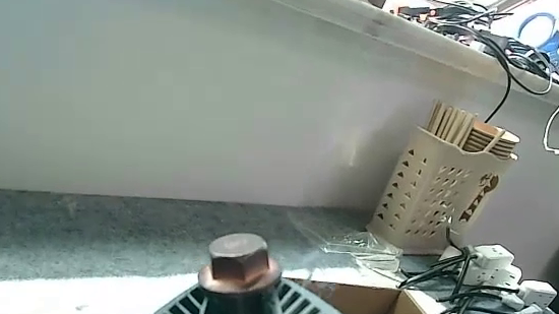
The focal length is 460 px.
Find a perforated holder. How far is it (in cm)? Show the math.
Pixel: (440, 182)
Opposite edges: (412, 252), (461, 150)
Apparent size = √((461 − 412)² + (252 − 150)²) = 113 px
Actual size ≈ 14.3 cm
Distance from the camera = focal length × actual size ÷ apparent size = 460 × 14.3 ÷ 113 = 58.2 cm
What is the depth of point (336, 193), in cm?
63.5
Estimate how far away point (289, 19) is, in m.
0.470
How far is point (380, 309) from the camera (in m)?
0.414
